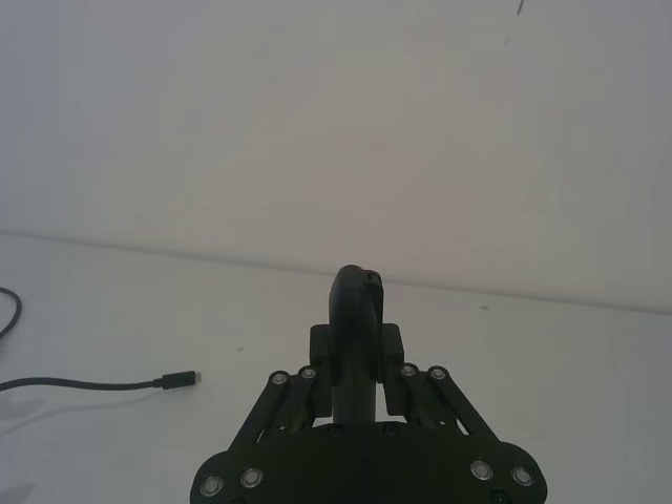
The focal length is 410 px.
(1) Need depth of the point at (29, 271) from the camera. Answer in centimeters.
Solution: That's 54.5 centimeters.
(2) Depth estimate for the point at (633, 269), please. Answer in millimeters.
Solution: Close to 547 millimeters.
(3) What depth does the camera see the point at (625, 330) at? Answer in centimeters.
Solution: It's roughly 48.4 centimeters from the lens.
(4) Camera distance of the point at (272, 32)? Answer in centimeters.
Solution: Maybe 48.2 centimeters.
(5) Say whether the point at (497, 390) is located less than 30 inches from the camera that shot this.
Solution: yes
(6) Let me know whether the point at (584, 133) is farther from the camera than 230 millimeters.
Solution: yes
